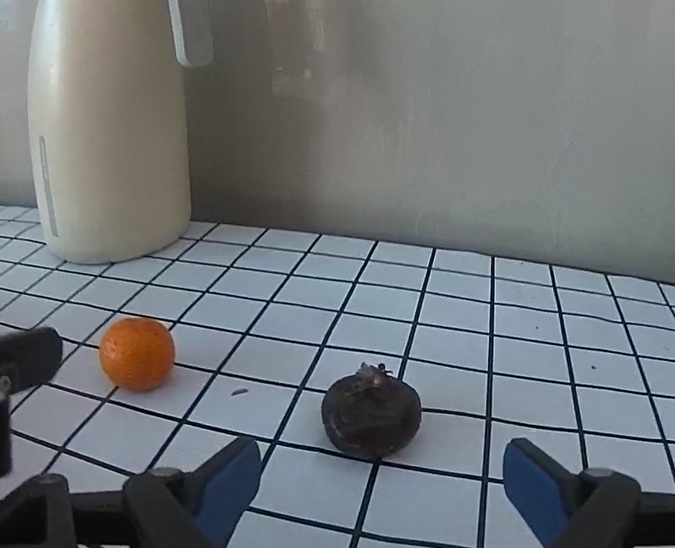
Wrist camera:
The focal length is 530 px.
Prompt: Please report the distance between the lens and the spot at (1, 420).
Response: 9.5 cm

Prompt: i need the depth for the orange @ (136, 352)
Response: 25.0 cm

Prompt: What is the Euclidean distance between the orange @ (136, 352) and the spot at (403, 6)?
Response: 32.7 cm

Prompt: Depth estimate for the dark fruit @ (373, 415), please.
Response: 21.7 cm

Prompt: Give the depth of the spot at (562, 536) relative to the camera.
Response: 6.5 cm

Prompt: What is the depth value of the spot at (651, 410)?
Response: 24.8 cm

